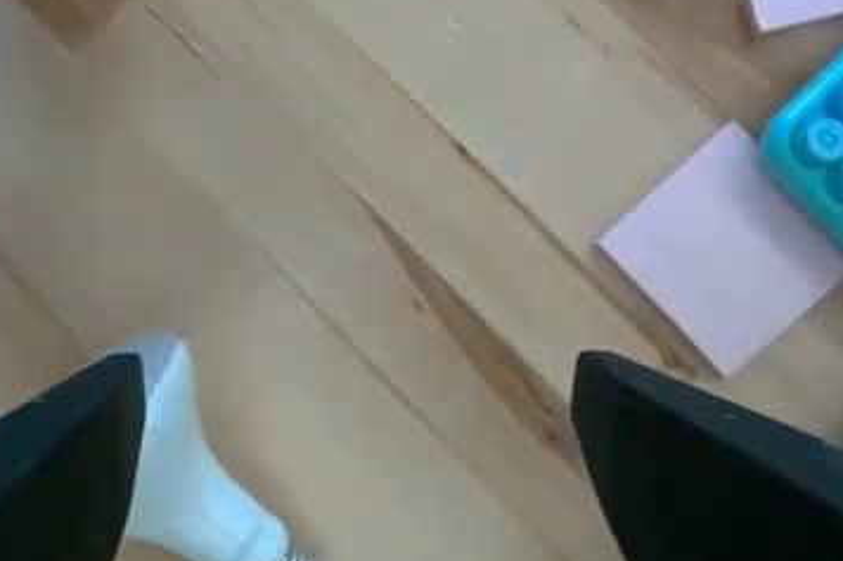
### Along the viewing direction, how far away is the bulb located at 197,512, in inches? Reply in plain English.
The camera is separated from the bulb located at 197,512 by 11.1 in.

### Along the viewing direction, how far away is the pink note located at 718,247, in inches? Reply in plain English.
The camera is separated from the pink note located at 718,247 by 12.4 in.

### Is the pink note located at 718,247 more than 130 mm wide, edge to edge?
no

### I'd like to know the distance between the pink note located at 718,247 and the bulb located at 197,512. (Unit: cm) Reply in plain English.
Between the pink note located at 718,247 and the bulb located at 197,512, the distance is 23.3 cm.

